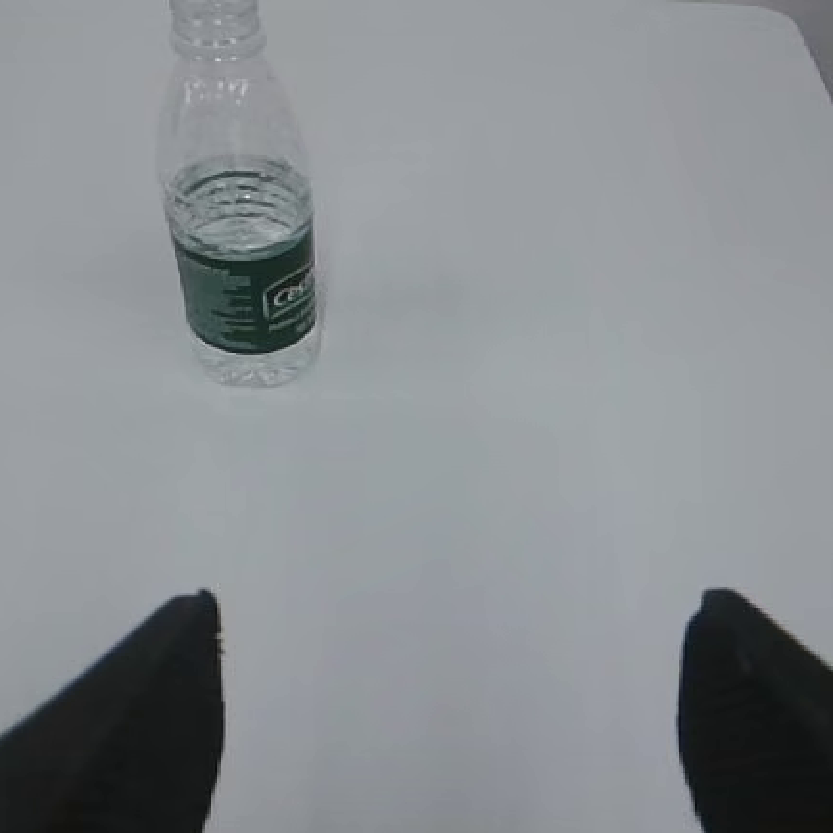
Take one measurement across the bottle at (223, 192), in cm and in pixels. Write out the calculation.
Real size: about 5.5 cm
Opposite edges: (165, 201), (308, 180)
Size in pixels = sqrt((308 - 165)^2 + (201 - 180)^2) = 145 px
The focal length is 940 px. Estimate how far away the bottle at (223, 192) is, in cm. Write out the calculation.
Depth = focal length * real size / size in pixels = 940 * 5.5 / 145 = 35.7 cm
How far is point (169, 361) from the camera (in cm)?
44.1
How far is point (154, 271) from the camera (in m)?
0.48
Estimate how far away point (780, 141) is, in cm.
58.9
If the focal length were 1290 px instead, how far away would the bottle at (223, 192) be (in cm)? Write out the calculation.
Depth = focal length * real size / size in pixels = 1290 * 5.5 / 145 = 48.9 cm
